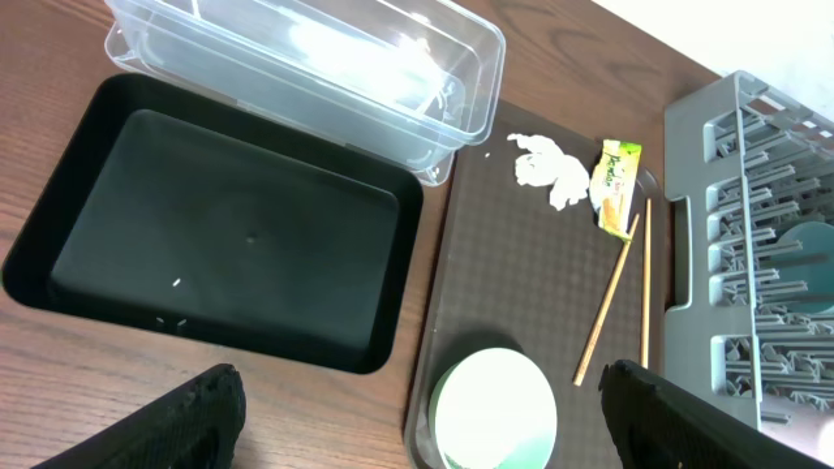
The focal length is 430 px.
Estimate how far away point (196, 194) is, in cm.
35.7
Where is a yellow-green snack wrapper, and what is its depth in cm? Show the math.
Pixel: (615, 171)
Edge pixels: (607, 231), (618, 140)
Span in pixels = √((618 − 607)² + (231 − 140)²) = 92 px
Real span ≈ 11.6 cm
Distance from the camera = focal length × real span / span in pixels = 430 × 11.6 / 92 = 54.2 cm
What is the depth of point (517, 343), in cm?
43.6
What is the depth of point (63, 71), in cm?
34.6
